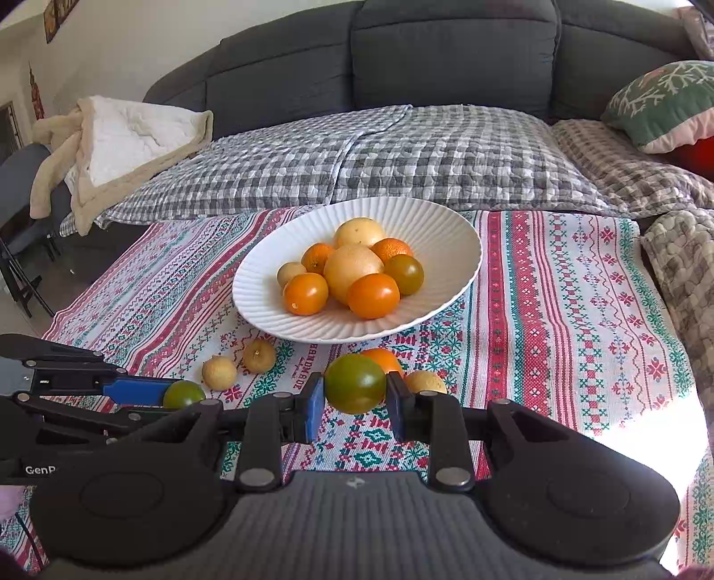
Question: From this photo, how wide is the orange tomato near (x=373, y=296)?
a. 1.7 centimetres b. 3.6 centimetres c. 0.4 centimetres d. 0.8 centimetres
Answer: b. 3.6 centimetres

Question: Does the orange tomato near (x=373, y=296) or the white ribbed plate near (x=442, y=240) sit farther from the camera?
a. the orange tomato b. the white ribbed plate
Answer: b. the white ribbed plate

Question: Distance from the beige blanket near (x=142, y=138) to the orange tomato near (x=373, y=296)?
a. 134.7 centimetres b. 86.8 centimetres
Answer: a. 134.7 centimetres

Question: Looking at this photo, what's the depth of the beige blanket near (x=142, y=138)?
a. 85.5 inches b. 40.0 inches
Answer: b. 40.0 inches

